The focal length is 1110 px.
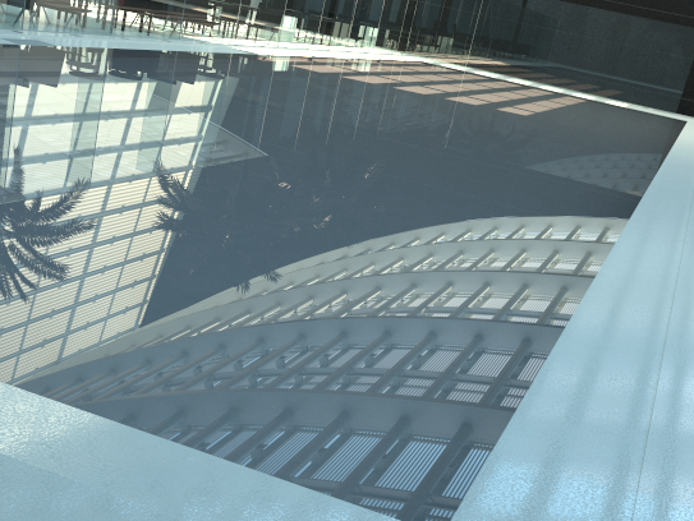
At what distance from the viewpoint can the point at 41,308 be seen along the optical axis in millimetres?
4860

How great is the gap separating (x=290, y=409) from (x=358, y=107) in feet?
44.0

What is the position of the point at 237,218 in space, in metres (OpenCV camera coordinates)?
(-0.74, -0.27, 7.61)

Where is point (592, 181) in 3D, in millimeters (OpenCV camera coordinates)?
(3021, -933, 14367)

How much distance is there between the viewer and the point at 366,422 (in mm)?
4375

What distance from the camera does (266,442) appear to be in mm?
3948

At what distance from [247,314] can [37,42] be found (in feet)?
40.4

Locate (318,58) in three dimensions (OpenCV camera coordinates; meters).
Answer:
(-0.71, -4.81, 27.92)

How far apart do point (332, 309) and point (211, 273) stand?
0.71 metres

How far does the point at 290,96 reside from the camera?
55.5ft

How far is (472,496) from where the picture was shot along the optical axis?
388cm

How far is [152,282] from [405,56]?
33801mm

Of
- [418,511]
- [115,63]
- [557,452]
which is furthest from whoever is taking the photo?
[115,63]

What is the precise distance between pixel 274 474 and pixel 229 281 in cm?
241

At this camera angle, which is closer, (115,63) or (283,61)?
(115,63)

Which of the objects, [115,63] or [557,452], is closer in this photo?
[557,452]

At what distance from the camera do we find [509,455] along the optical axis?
14.3 ft

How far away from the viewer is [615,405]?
17.3 feet

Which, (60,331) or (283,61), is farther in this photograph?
(283,61)

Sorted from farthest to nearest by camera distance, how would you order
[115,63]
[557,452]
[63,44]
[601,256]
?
[63,44], [115,63], [601,256], [557,452]

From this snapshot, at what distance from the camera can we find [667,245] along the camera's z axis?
34.2ft

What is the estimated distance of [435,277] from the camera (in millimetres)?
7177

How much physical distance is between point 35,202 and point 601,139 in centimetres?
1615
